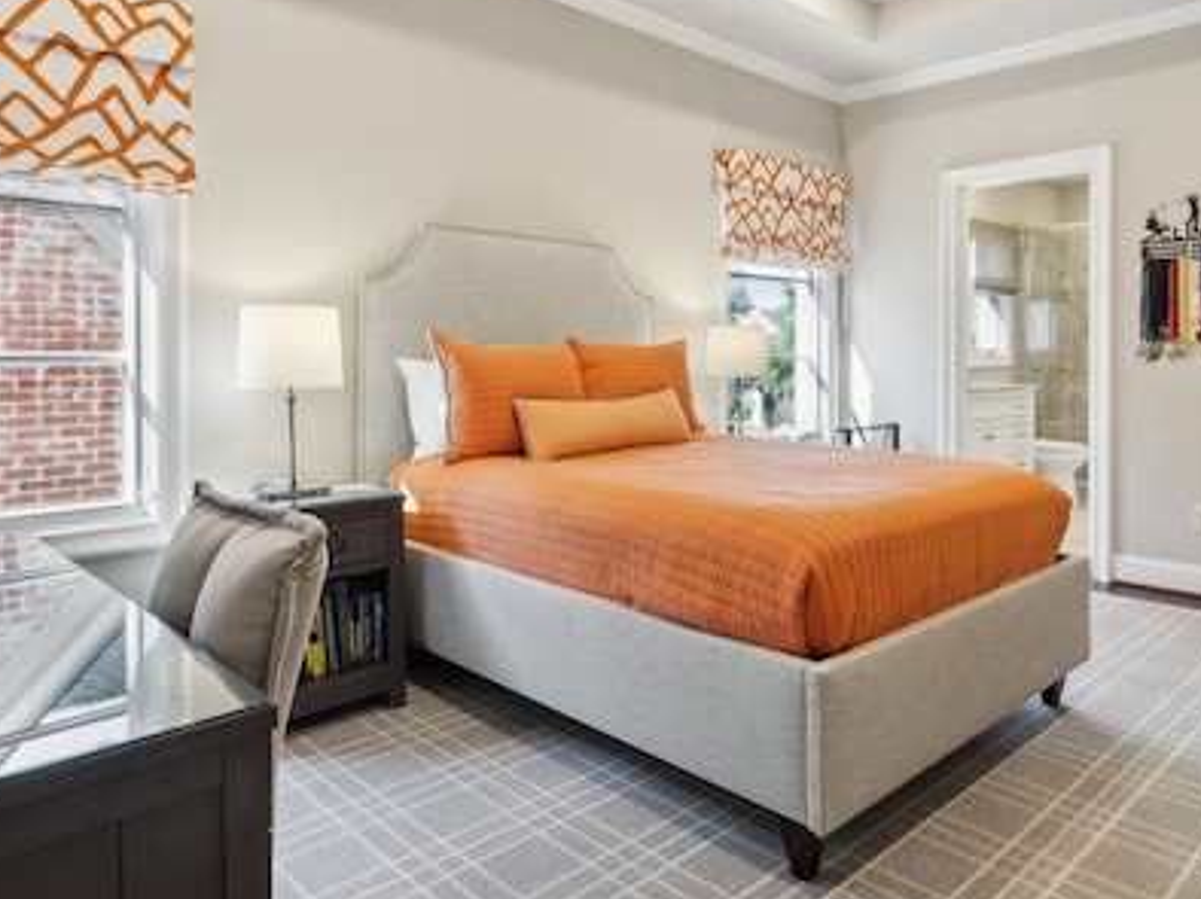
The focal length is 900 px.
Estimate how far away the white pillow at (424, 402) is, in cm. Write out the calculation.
Edges: (416, 357), (433, 457)
Actual size ≈ 37.5 cm
Apparent size = sqrt((433 - 416)^2 + (457 - 357)^2) = 101 px
Distance from the camera = focal length * actual size / apparent size = 900 * 37.5 / 101 = 334.2 cm
